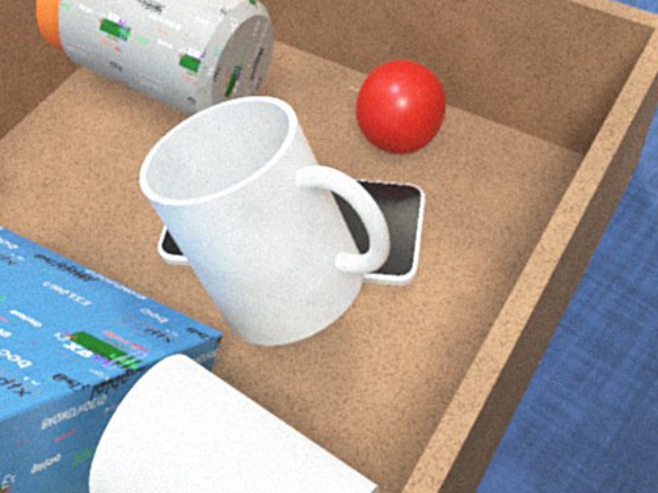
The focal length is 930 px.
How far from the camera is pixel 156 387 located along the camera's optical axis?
40.2 cm

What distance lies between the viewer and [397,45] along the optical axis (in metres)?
0.636

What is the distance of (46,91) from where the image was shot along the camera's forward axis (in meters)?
0.670

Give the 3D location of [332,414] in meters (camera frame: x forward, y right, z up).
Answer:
(0.511, 0.002, -0.092)

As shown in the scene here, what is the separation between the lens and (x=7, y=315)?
17.00 inches

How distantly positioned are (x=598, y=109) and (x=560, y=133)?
0.038m

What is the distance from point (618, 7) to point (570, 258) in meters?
0.165

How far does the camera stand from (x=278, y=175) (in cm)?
44.9

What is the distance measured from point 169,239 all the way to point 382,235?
171 mm

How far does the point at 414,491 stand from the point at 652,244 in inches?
11.38

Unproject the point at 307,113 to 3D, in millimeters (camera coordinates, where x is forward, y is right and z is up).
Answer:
(653, -15, 93)

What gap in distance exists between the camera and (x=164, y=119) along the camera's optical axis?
65.5 centimetres

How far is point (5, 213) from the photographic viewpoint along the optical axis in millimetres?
610

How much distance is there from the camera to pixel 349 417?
50.9 cm
